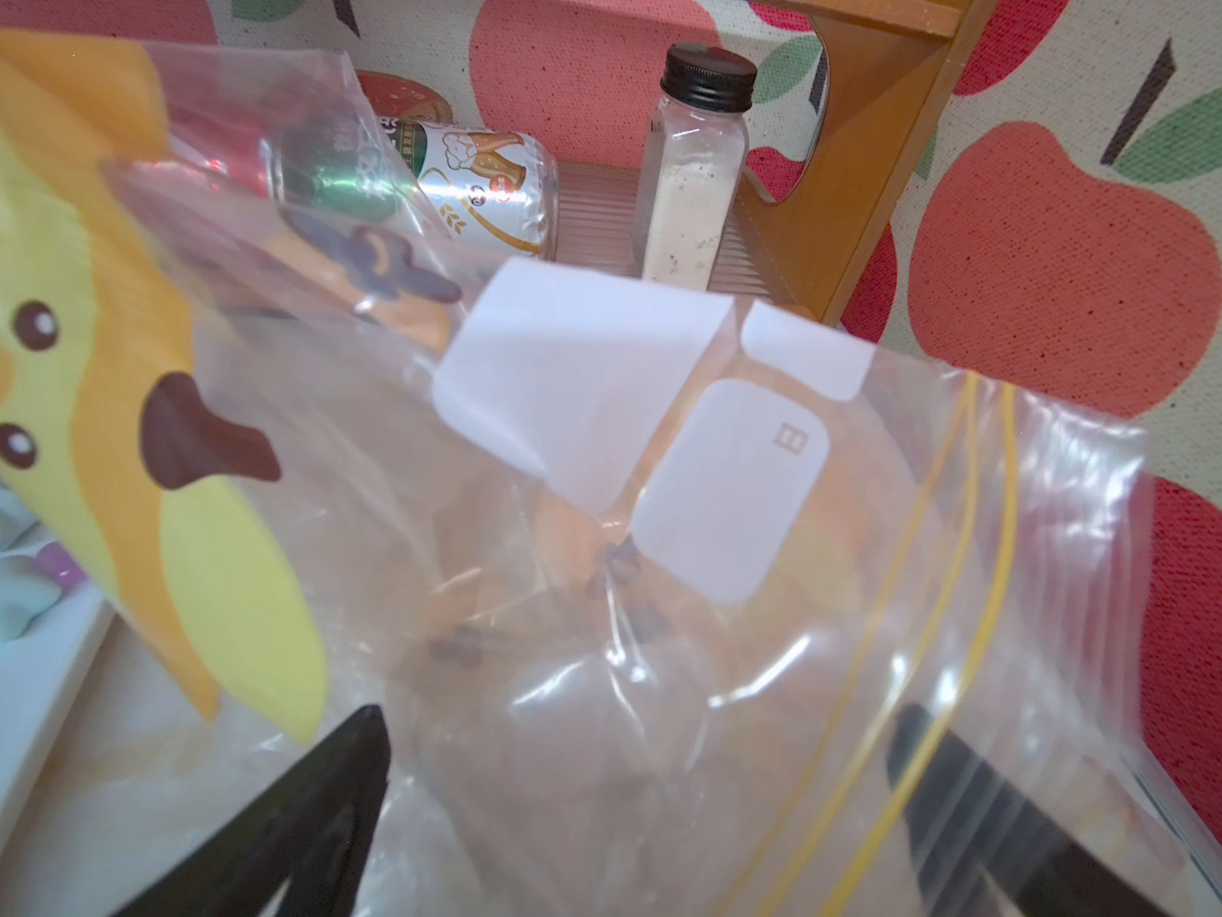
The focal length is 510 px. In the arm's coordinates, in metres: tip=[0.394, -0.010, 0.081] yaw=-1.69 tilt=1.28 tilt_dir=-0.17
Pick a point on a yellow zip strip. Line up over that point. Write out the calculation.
Yellow zip strip: at (916, 769)
Going straight down, the gripper lands at: (593, 830)
Error right in the picture ~ 0.048 m
Error up in the picture ~ -0.005 m, after correcting for the viewing angle (in raw pixels, the point is above the landing spot)
Picture right, in the arm's axes = (cos(yaw), sin(yaw)) = (cos(-1.69), sin(-1.69)) = (-0.119, -0.993)
Picture up, in the arm's axes = (-sin(yaw), cos(yaw)) = (0.993, -0.119)
Move = error right * picture right + error up * picture up = 0.048 * (-0.119, -0.993) + (-0.005) * (0.993, -0.119) = (-0.011, -0.047) m
New position = tip + move = (0.394, -0.010) + (-0.011, -0.047) = (0.383, -0.057) m
Distance to move = sqrt((-0.011)**2 + (-0.047)**2) = 0.048 m
Lined up to begin with (within 0.02 m)? 0.048 >= 0.02, so no
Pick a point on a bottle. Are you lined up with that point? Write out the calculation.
Bottle: at (698, 128)
Going straight down, the gripper lands at: (593, 830)
Error right in the picture ~ 0.021 m
Error up in the picture ~ 0.229 m
Picture right, in the arm's axes = (cos(yaw), sin(yaw)) = (cos(-1.69), sin(-1.69)) = (-0.119, -0.993)
Picture up, in the arm's axes = (-sin(yaw), cos(yaw)) = (0.993, -0.119)
Move = error right * picture right + error up * picture up = 0.021 * (-0.119, -0.993) + 0.229 * (0.993, -0.119) = (0.225, -0.048) m
New position = tip + move = (0.394, -0.010) + (0.225, -0.048) = (0.619, -0.058) m
Distance to move = sqrt(0.225**2 + (-0.048)**2) = 0.230 m
Lined up (within 0.02 m)? 0.230 >= 0.02, so no
